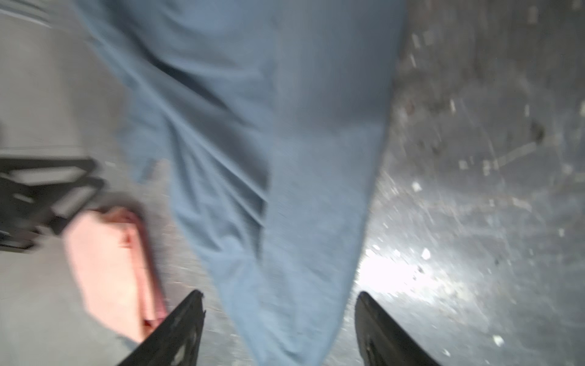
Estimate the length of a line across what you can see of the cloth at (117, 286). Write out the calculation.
True size ≈ 23.2 cm
Edges: (97, 211), (132, 339)
Apparent size = √((132 - 97)² + (339 - 211)²) = 133 px
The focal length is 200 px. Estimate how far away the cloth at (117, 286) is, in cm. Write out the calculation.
Distance from the camera = focal length · true size / apparent size = 200 · 23.2 / 133 = 34.9 cm
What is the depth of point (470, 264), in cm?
13.1
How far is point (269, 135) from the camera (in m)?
0.19
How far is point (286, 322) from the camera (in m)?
0.22
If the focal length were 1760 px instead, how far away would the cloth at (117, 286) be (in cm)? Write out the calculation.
Distance from the camera = focal length · true size / apparent size = 1760 · 23.2 / 133 = 307.0 cm
